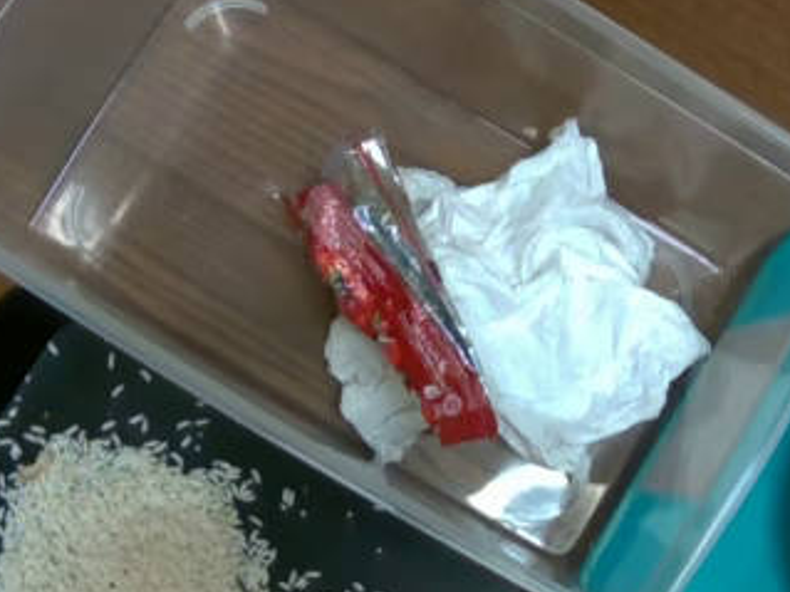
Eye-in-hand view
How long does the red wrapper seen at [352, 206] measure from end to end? At its longest, the red wrapper seen at [352, 206] measures roughly 13 cm.
